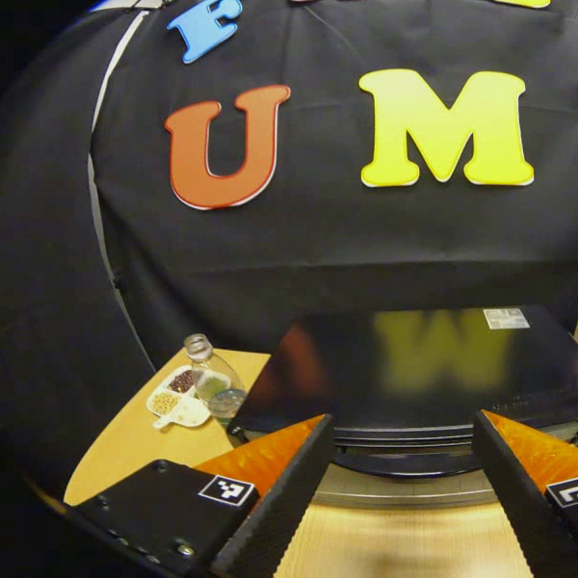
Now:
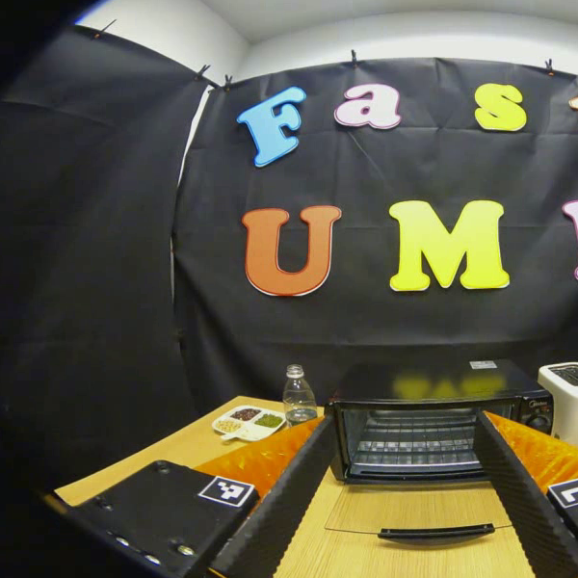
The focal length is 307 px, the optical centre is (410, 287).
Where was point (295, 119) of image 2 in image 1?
[235, 8]
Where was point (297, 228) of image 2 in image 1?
[231, 120]
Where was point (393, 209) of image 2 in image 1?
[365, 80]
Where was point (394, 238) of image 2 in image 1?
[367, 117]
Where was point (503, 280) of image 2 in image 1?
[525, 175]
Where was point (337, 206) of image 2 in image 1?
[285, 85]
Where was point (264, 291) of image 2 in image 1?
[194, 205]
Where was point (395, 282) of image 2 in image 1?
[369, 175]
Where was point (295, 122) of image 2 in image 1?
[235, 11]
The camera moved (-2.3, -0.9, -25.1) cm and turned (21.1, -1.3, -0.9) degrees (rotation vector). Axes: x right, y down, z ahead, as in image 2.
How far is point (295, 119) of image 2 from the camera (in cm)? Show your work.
Same point in image 1: (235, 8)
Lens distortion: too large to triangulate
Estimated depth ≈ 83.3 cm
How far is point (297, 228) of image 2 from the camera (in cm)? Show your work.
Same point in image 1: (231, 120)
Lens distortion: too large to triangulate
Estimated depth ≈ 84.3 cm
